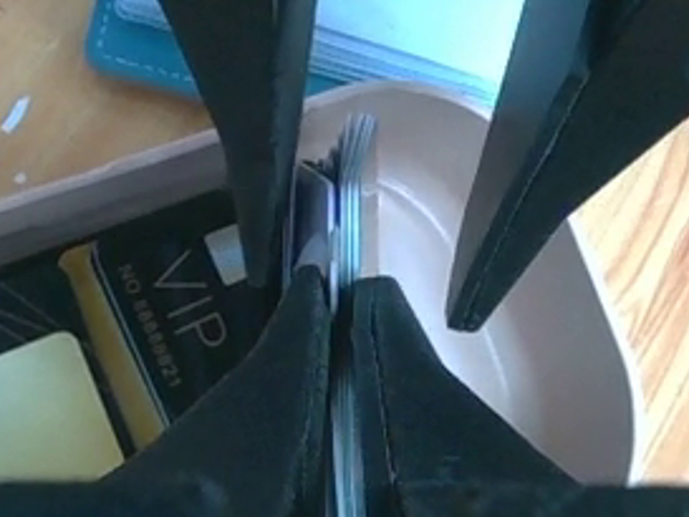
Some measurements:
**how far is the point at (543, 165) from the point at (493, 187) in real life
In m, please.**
About 0.021 meters apart.

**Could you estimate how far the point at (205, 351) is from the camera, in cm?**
21.1 centimeters.

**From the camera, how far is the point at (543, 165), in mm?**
The depth is 131 millimeters.

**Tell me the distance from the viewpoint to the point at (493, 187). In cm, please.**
Maybe 15.1 centimeters.

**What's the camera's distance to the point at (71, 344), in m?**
Depth: 0.197 meters.

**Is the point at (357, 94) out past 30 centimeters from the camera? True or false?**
false

